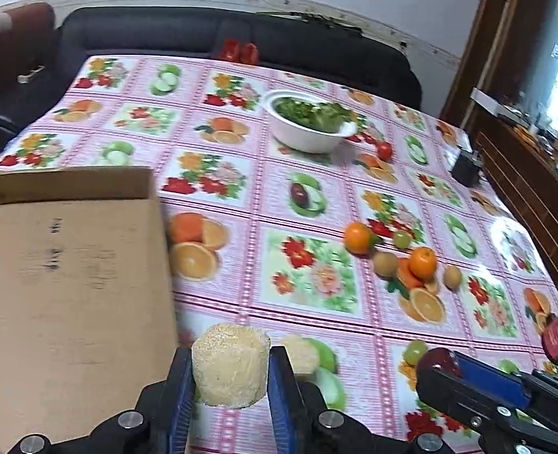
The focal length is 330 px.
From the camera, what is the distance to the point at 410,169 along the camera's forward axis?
567 mm

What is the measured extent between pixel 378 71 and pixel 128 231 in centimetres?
156.9

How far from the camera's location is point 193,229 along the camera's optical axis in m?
0.320

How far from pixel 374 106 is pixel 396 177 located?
0.219 m

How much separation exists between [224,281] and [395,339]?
16.5 cm

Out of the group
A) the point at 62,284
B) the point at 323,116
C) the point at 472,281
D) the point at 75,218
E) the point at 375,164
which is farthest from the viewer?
the point at 375,164

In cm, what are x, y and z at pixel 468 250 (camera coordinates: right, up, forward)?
(27.7, -2.4, 42.7)

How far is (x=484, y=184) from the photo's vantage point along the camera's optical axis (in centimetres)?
62.9

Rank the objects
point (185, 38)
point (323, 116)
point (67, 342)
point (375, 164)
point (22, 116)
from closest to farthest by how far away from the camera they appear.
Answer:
point (67, 342) → point (323, 116) → point (375, 164) → point (22, 116) → point (185, 38)

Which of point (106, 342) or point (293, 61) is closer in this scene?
point (106, 342)

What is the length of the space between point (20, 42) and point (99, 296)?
5.432 feet

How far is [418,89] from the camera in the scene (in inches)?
61.36

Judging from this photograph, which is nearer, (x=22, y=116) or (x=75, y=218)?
(x=75, y=218)

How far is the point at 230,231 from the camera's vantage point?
0.332 meters

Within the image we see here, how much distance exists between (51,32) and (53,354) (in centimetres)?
191.4

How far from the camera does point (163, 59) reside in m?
0.553

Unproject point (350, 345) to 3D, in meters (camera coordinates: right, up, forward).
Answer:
(0.063, -0.098, 0.264)

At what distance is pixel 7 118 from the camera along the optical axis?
35.84 inches

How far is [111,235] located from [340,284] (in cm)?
22.3

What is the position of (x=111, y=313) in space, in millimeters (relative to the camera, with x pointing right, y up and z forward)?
(-125, -63, 220)

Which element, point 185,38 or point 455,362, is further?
point 185,38

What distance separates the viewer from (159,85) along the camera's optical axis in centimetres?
52.7

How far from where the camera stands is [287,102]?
0.493 metres
